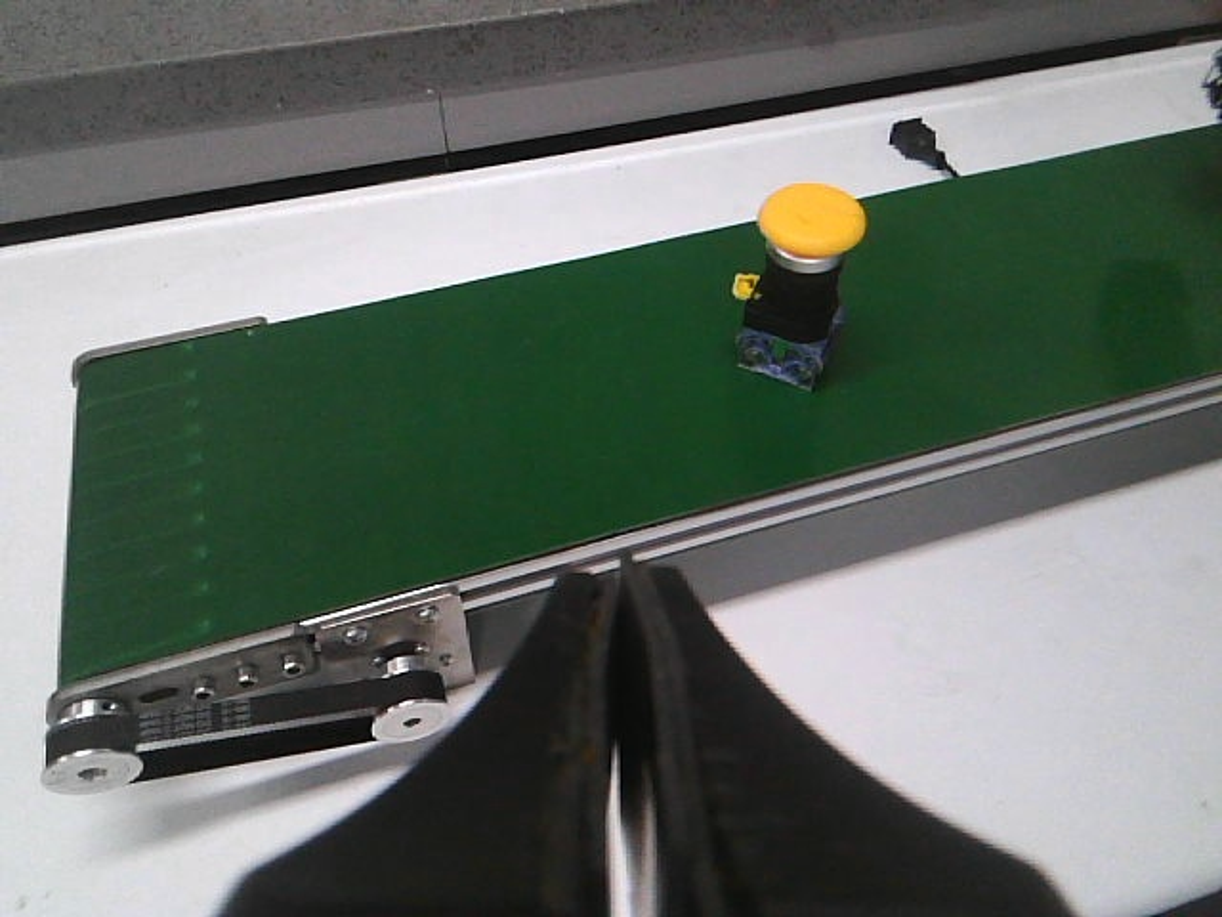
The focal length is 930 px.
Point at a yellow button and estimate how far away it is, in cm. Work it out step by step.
Pixel: (812, 220)
Opposite edges: (758, 220), (865, 220)
Span in the image = 865 - 758 = 107 px
Physical span: about 3.7 cm
Distance from the camera = focal length * physical span / span in the image = 930 * 3.7 / 107 = 32.2 cm
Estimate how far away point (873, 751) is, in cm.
35.2
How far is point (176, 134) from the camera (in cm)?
52.8
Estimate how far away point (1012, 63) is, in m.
0.669
